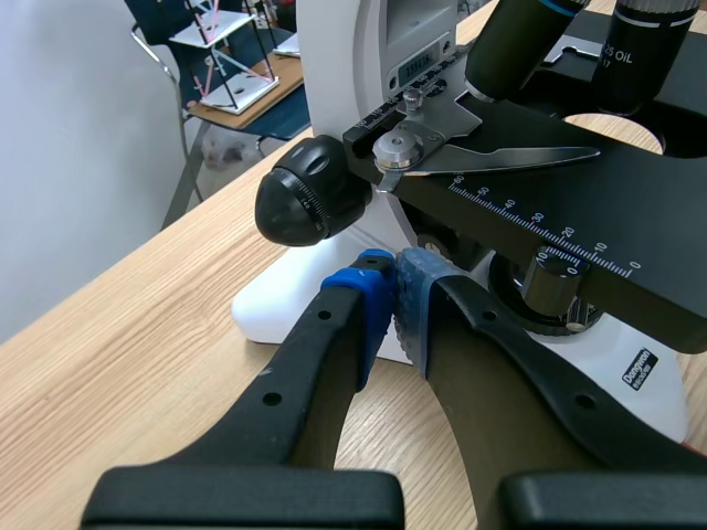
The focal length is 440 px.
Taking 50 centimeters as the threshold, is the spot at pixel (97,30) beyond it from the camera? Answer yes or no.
yes

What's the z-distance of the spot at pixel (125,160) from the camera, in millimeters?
1215 millimeters

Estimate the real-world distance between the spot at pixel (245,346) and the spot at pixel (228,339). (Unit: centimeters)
1.7 centimeters

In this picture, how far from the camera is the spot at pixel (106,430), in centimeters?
30.9 centimeters

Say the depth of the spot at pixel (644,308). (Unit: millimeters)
118 millimeters

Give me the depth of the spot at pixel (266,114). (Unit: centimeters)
107.5 centimeters

